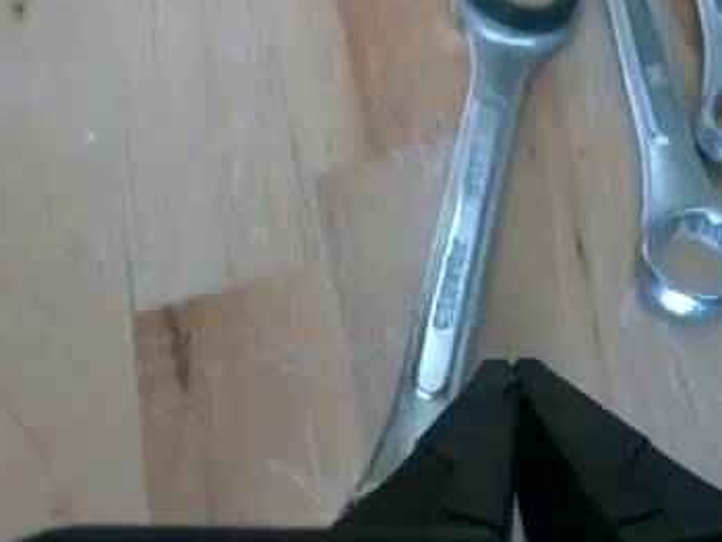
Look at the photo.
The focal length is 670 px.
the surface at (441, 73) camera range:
0.151 metres
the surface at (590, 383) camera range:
0.121 metres
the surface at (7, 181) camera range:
0.168 metres
